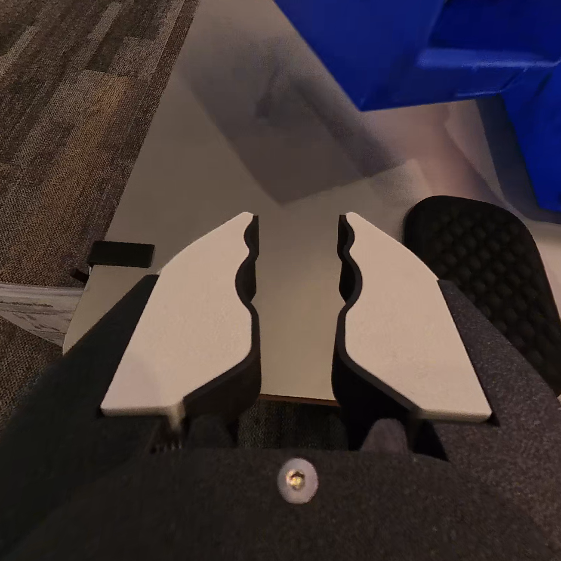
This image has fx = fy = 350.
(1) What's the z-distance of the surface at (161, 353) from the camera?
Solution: 3.0 inches
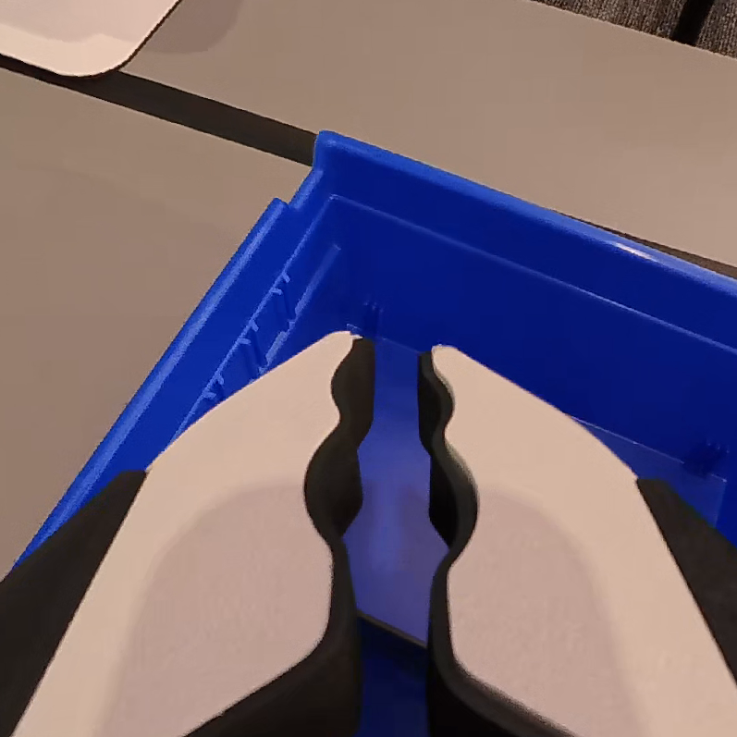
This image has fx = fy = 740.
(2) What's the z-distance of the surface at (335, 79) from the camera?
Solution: 17.2 inches
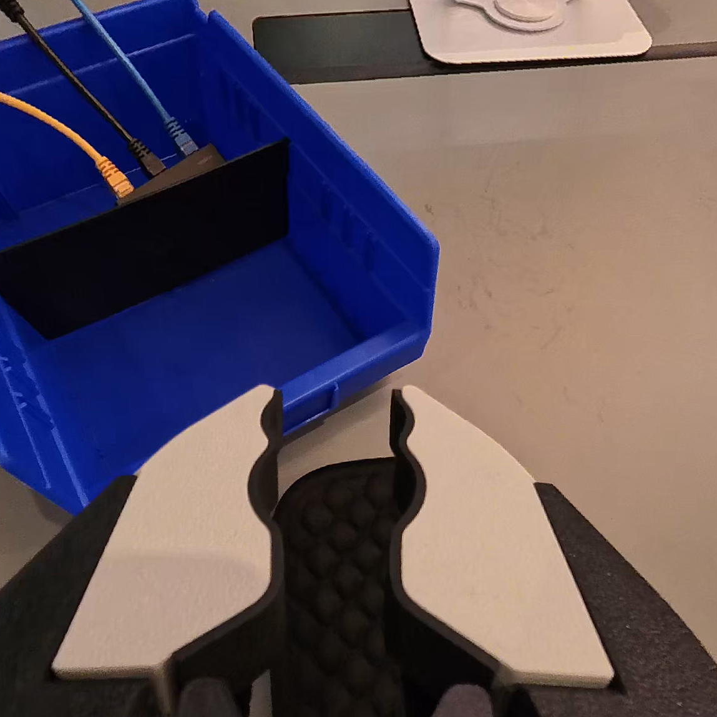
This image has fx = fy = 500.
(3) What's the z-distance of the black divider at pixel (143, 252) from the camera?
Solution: 12.6 inches
